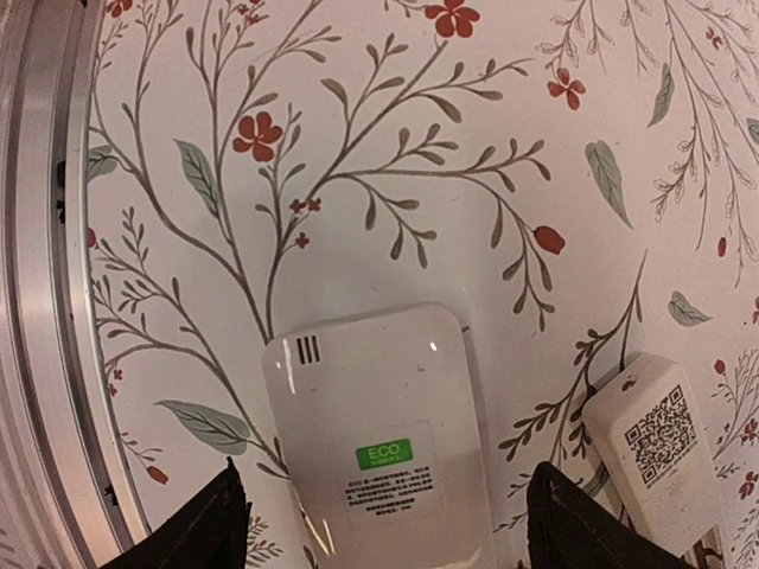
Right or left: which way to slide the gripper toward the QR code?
Right

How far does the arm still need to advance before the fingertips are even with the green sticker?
2.2 cm

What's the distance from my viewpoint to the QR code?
10.2 cm

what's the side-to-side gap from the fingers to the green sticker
Right 0.1 cm

